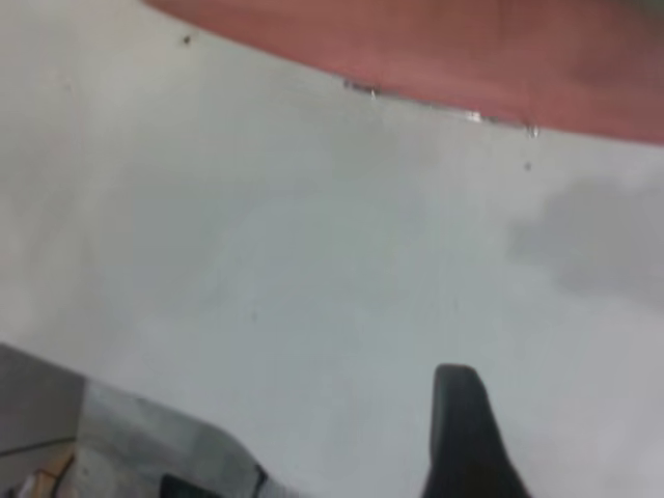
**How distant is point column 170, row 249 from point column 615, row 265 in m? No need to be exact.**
They're about 0.26 metres apart.

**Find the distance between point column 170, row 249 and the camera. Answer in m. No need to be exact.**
Depth: 0.40 metres.

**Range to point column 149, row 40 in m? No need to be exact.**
Point column 149, row 40 sits about 0.37 metres away.

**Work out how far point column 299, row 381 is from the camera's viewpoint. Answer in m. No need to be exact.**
Roughly 0.39 metres from the viewpoint.

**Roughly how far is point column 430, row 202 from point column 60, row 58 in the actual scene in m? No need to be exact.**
Around 0.25 metres, point to point.

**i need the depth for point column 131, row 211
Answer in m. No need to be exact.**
Around 0.40 metres.

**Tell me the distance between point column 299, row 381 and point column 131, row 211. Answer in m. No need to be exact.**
Somewhere around 0.15 metres.

